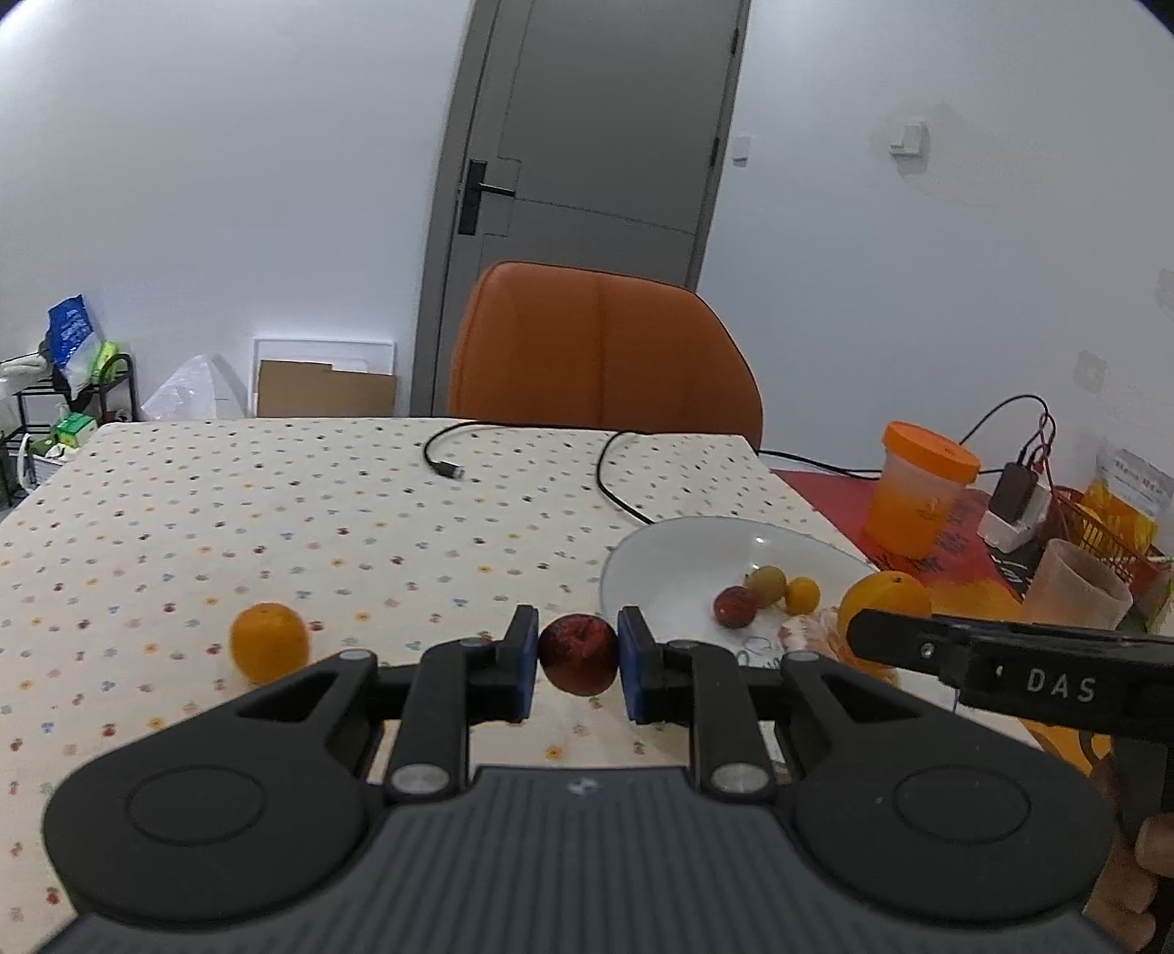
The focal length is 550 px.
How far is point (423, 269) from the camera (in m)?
1.502
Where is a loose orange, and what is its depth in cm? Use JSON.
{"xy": [270, 641], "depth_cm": 19.9}
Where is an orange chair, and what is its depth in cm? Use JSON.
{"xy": [602, 343], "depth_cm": 73.8}
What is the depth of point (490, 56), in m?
1.232
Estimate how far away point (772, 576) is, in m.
0.322
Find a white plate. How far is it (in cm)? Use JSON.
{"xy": [660, 558], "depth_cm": 31.9}
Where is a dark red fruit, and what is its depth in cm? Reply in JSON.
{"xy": [577, 664], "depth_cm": 12.5}
